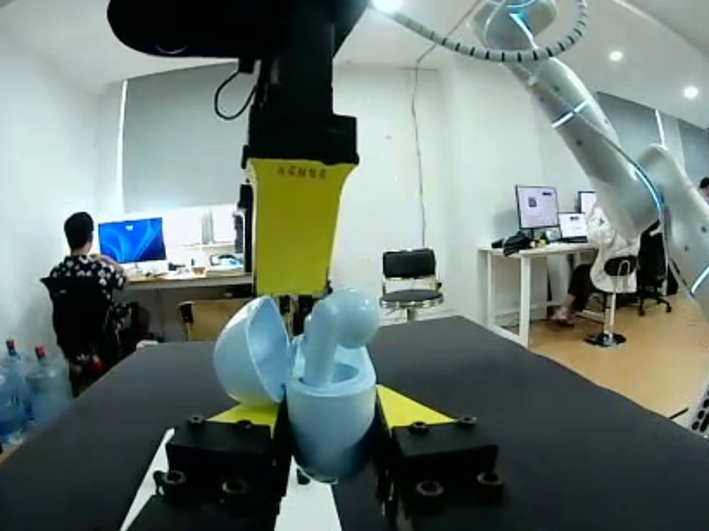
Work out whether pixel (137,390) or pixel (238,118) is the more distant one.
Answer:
Pixel (238,118)
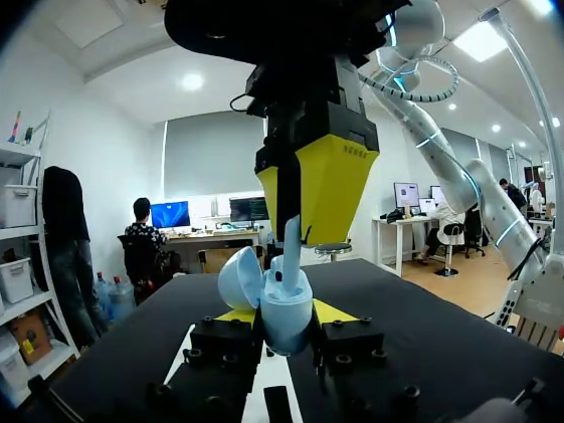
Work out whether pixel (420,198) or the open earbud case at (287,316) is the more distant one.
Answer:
Pixel (420,198)
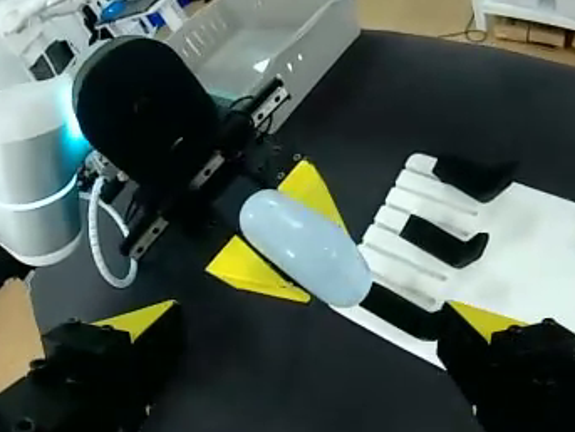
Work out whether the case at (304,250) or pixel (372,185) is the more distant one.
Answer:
Pixel (372,185)
